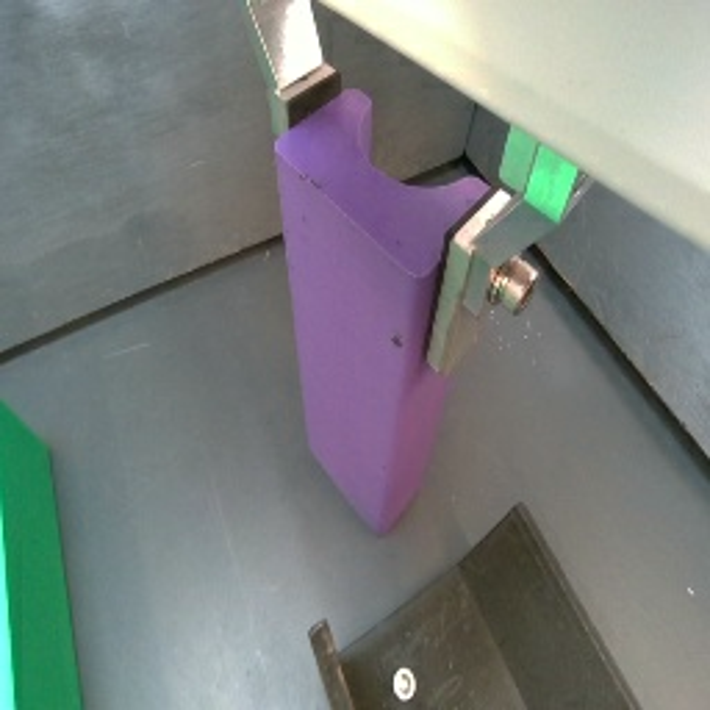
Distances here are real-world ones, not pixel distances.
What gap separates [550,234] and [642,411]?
0.347 ft

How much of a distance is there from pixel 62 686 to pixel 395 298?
7.49 inches

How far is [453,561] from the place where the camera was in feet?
0.735

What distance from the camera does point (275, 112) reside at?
14.6 cm

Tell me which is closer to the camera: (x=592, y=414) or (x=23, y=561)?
(x=23, y=561)

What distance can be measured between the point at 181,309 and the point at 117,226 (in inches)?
2.21

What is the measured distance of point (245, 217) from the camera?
308mm

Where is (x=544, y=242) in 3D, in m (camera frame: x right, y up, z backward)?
(0.141, 0.062, -0.307)

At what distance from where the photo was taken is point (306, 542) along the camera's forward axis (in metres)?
0.228

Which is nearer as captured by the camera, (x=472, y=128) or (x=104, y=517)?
(x=104, y=517)

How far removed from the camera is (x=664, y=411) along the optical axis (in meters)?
0.262

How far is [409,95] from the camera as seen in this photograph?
33.4cm

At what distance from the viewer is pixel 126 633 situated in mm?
208

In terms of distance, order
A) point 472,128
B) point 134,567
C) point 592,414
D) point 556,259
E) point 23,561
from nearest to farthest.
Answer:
point 23,561
point 134,567
point 592,414
point 556,259
point 472,128

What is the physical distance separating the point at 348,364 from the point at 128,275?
196 millimetres

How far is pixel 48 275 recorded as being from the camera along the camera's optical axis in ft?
0.900

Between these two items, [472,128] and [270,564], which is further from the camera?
[472,128]

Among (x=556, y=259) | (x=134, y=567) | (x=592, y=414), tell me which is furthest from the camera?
(x=556, y=259)

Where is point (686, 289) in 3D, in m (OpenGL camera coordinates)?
(0.198, 0.030, -0.251)

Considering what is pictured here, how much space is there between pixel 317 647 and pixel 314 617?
7.4cm

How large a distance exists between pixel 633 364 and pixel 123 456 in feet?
1.013

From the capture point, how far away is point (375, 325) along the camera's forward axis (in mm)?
138

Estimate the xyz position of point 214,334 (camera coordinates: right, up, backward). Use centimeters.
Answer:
(-8.7, 1.2, -28.7)
